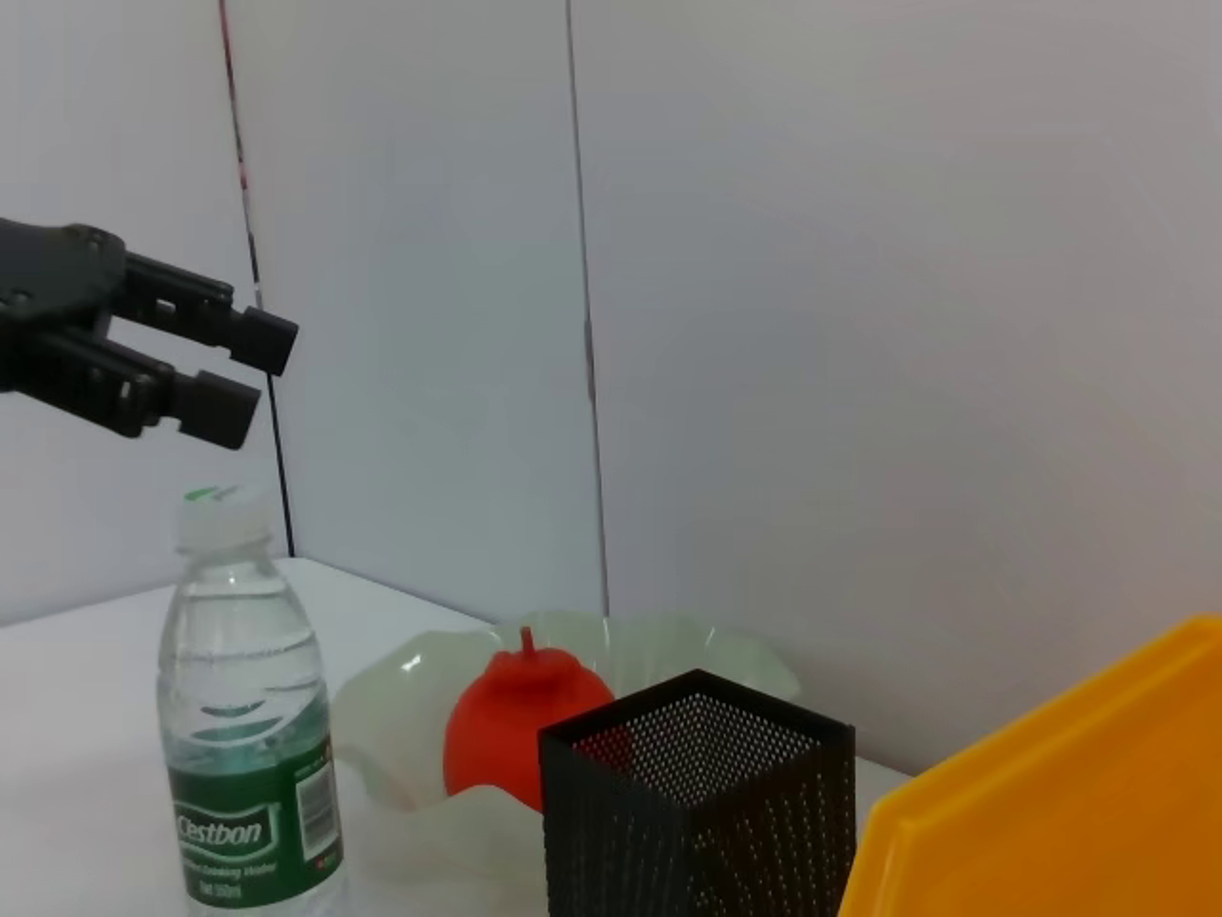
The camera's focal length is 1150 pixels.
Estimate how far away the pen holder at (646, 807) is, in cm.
35.9
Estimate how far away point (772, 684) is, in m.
0.544
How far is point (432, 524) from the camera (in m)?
0.842
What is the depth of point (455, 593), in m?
0.837
